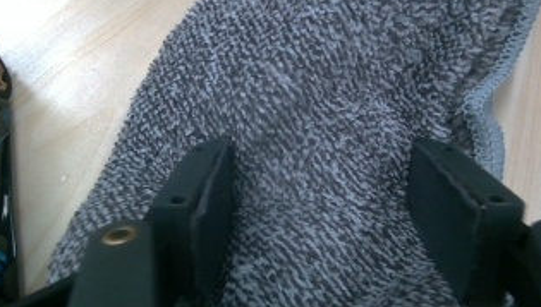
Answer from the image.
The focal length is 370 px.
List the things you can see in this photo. Grey cloth, black gripper fingers, light wood-like surface, part of a dark object.
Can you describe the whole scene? A speckled grey cloth with a stitched edge lies on a light wood-like surface. Two dark gripper fingers reach in from the bottom of the view, one on each side of a fold in the cloth. Part of a dark object shows at the left edge.
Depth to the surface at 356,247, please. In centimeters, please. Roughly 8.7 centimetres.
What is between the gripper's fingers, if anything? A grey, textured cloth.
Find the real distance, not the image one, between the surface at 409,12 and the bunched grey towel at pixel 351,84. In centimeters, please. Roughly 2.9 centimetres.
